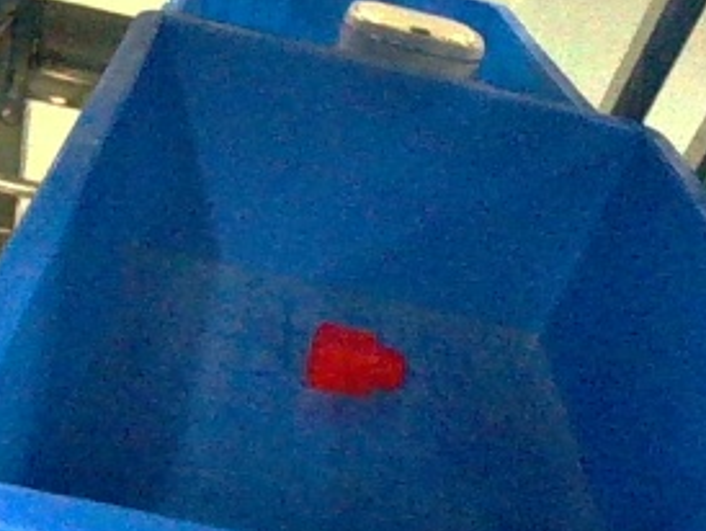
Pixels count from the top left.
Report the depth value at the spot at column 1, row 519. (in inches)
10.0 in

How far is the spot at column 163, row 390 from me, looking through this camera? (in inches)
23.9 in

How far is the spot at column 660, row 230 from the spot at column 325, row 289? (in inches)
9.1 in

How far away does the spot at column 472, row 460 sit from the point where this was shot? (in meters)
0.641 m

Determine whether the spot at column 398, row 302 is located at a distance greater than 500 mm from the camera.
yes

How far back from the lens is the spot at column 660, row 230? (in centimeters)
65.5 cm

